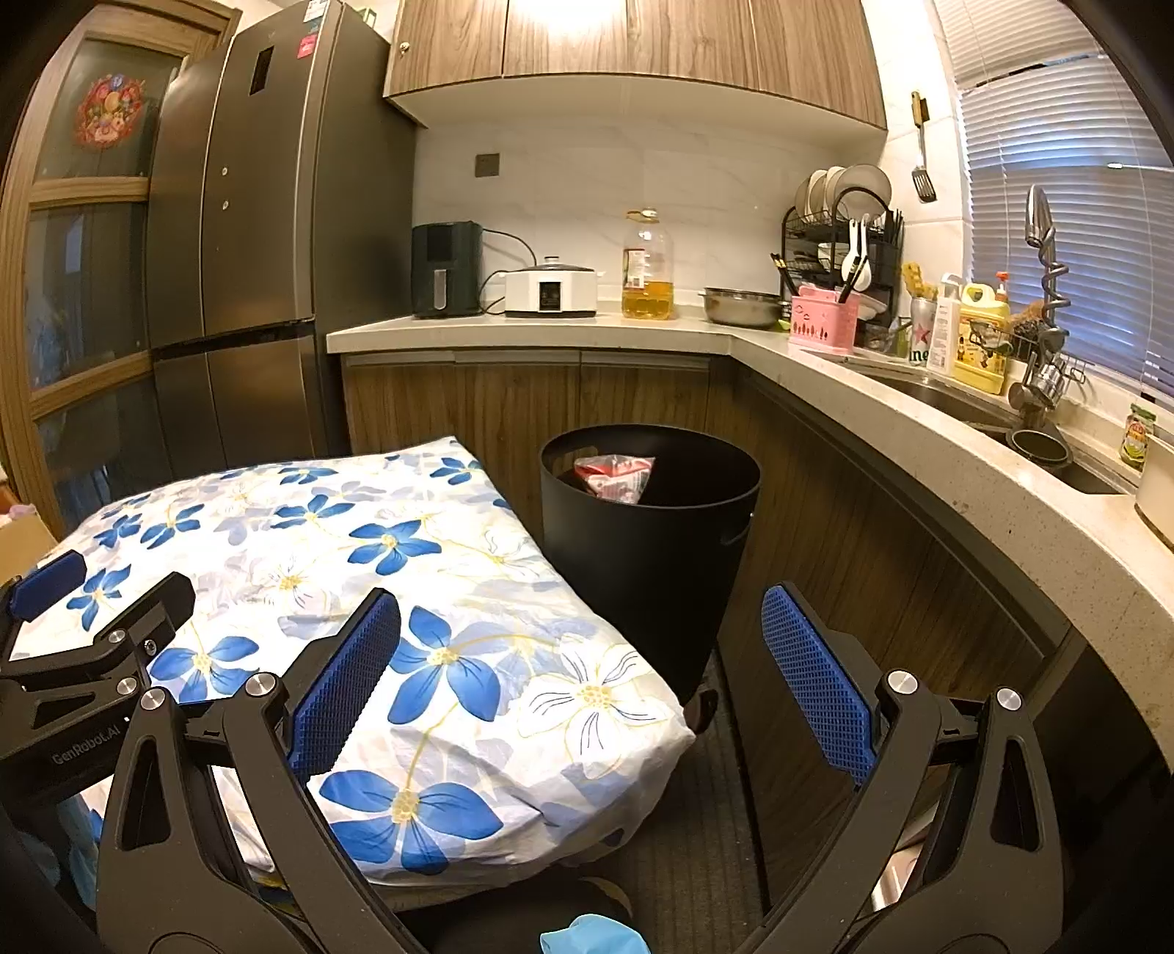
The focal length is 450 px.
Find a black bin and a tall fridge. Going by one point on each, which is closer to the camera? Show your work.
Black bin: pixel (654, 564), depth ≈ 36.8 cm
Tall fridge: pixel (279, 213), depth ≈ 73.7 cm
Compare the depths: 36.8 < 73.7
Closer to the camera: black bin
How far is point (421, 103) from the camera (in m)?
1.00
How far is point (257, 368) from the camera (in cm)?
88.5
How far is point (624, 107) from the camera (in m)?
1.12
